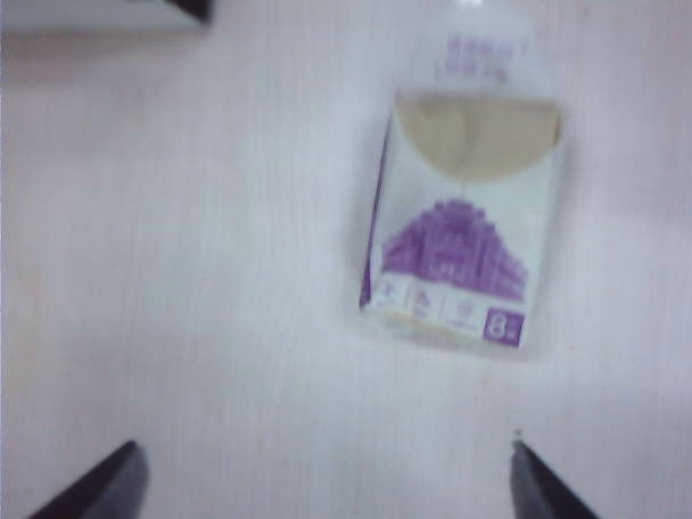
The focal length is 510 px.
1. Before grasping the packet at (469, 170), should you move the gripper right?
Yep.
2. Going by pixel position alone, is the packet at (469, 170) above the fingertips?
Yep.
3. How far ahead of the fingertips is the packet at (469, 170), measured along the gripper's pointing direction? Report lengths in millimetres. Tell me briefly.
81 mm from the fingertips.
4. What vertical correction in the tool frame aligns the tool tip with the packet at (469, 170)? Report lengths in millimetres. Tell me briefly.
Go 26 mm up.
